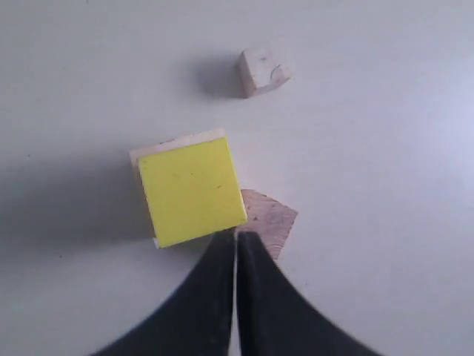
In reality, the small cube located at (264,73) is 1.8 inches wide.
